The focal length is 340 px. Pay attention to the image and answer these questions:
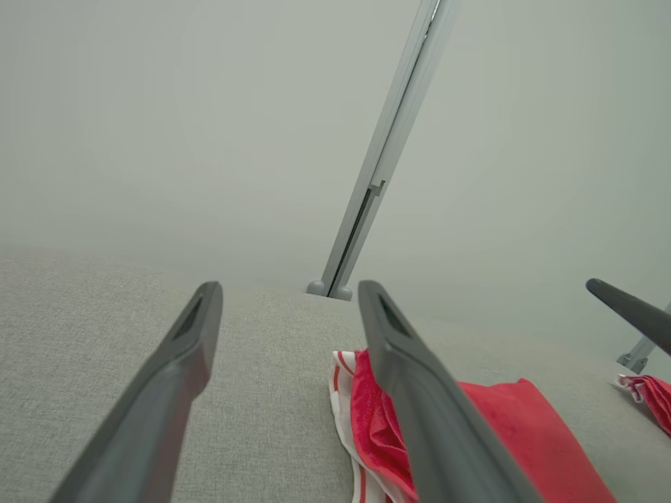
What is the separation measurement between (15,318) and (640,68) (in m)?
1.139

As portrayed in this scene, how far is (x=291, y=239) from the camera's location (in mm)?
760

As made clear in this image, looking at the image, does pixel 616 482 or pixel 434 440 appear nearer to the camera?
pixel 434 440

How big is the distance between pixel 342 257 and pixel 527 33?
573 mm

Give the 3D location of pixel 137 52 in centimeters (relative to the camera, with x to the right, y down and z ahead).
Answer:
(-34.2, -34.7, 56.4)

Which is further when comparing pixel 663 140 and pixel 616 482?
pixel 663 140

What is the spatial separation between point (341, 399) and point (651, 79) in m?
0.984

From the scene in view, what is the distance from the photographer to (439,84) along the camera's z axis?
2.301ft

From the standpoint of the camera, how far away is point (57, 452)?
0.169 metres

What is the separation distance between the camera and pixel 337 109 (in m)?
0.678

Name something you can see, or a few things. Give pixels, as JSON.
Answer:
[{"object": "cloth", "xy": [507, 419]}]

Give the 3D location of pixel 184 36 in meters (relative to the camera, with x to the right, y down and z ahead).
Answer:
(-0.260, -0.373, 0.573)

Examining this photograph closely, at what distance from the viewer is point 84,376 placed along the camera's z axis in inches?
8.61

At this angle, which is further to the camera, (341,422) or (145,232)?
(145,232)

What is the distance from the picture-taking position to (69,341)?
243 millimetres

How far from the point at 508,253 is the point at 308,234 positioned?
1.651ft

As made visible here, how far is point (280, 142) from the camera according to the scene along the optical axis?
678mm

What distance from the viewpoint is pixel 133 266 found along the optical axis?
384 mm
